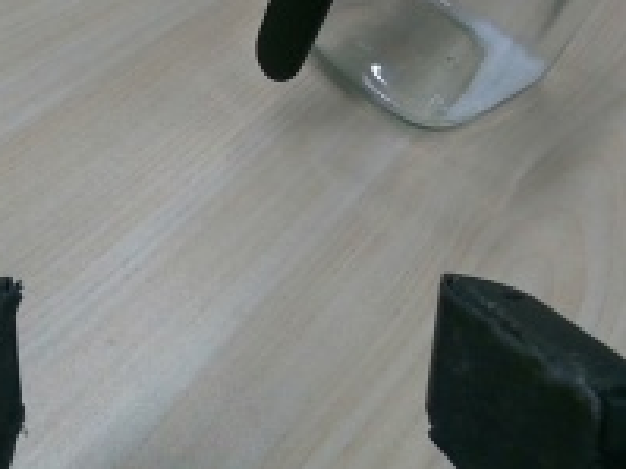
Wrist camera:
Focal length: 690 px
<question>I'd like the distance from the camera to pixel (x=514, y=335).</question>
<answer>The image puts pixel (x=514, y=335) at a depth of 8.6 cm.</answer>
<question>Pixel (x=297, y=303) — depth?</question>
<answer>The camera sees pixel (x=297, y=303) at a depth of 16.5 cm.</answer>
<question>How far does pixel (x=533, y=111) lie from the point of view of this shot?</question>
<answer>In camera coordinates, pixel (x=533, y=111) has a depth of 23.9 cm.</answer>
